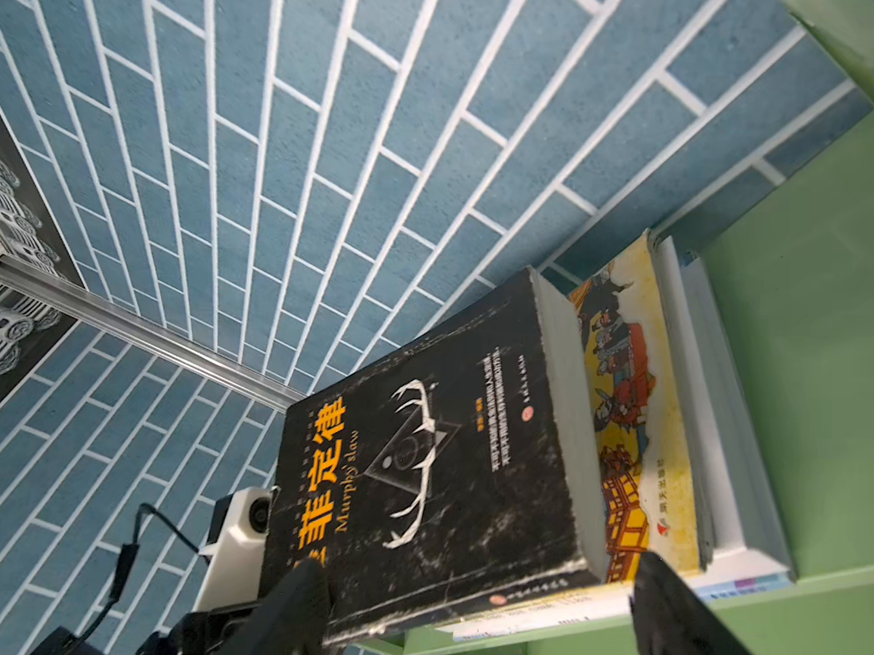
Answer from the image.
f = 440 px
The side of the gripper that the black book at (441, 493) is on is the left.
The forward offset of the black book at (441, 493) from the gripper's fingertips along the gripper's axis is 0.096 m.
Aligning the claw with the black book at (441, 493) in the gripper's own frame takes 0.014 m to the left and 0.079 m down.
